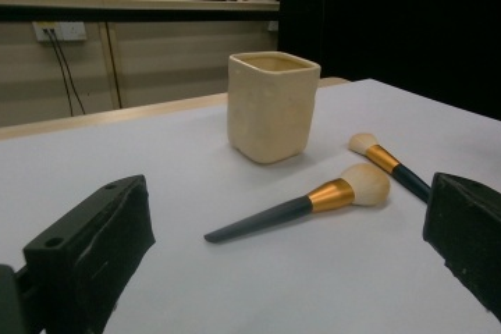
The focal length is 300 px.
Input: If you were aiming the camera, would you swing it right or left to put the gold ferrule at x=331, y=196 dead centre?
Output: Right
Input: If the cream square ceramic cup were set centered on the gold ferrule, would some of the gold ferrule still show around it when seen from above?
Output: No
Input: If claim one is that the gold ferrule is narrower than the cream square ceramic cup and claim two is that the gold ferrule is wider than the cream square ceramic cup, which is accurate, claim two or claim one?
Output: Claim one
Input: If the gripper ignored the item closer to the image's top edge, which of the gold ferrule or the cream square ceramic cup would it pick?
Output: The gold ferrule
